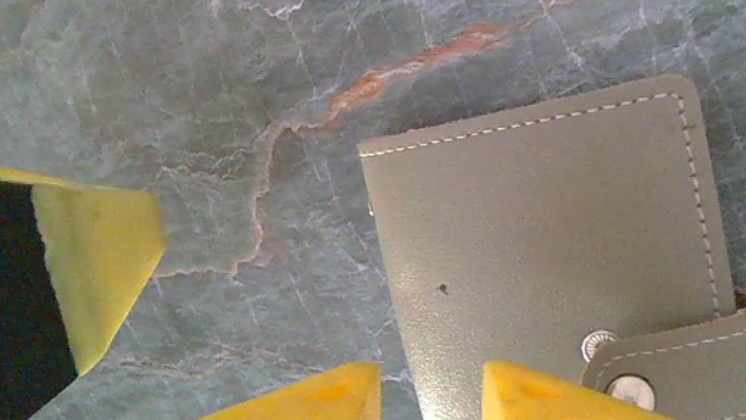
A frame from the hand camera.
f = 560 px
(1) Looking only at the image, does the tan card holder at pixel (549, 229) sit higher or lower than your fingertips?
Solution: higher
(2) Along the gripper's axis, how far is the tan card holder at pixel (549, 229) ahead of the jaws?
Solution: roughly 31 millimeters
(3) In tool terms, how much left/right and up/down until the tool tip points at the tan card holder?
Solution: right: 24 millimeters, up: 12 millimeters
